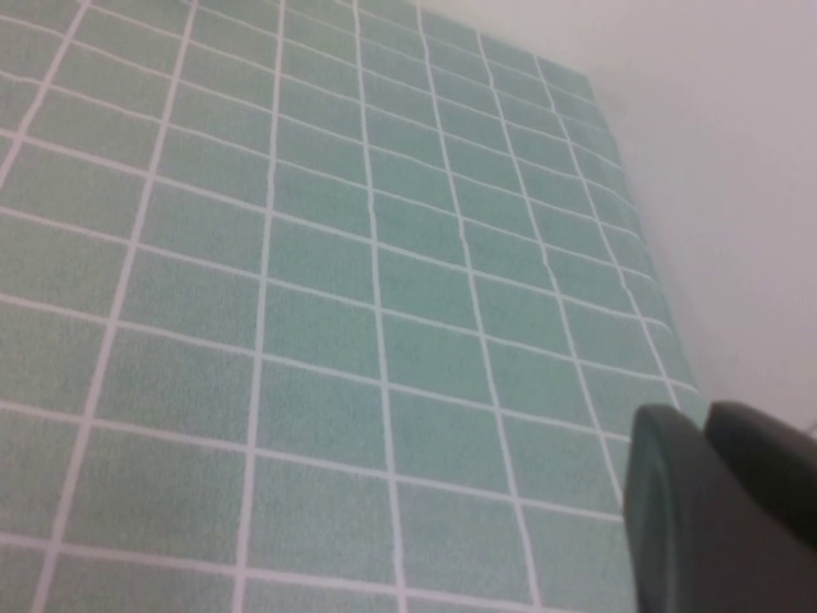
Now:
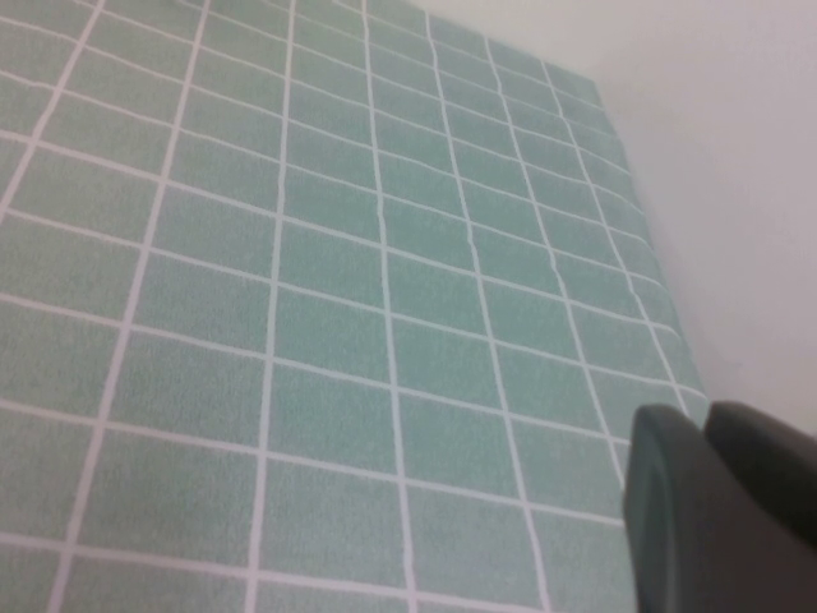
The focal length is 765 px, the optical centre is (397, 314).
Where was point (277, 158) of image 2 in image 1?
[267, 154]
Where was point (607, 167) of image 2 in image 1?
[599, 162]
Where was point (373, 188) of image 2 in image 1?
[363, 183]
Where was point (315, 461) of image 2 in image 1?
[304, 458]
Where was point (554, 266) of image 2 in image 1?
[546, 261]
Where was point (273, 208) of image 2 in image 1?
[263, 204]
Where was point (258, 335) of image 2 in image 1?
[247, 331]
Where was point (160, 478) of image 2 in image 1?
[147, 475]
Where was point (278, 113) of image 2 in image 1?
[268, 108]
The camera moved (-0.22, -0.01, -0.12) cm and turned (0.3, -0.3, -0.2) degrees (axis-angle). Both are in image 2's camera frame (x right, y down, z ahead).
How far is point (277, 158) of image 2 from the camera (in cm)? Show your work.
In image 1: (267, 154)
Lens distortion: small
With the camera's turn undone = (267, 154) rotated by (-0.3, 0.3, 0.2) degrees = (272, 158)
Parallax in x = 272 - 277 = -5 px, too small to triangulate
Depth ≈ 35.7 cm
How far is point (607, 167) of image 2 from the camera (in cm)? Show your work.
In image 1: (599, 162)
Lens distortion: small
With the camera's turn undone = (599, 162) rotated by (-0.3, 0.3, 0.2) degrees = (604, 167)
Parallax in x = 604 - 607 = -3 px, too small to triangulate
Depth ≈ 54.8 cm
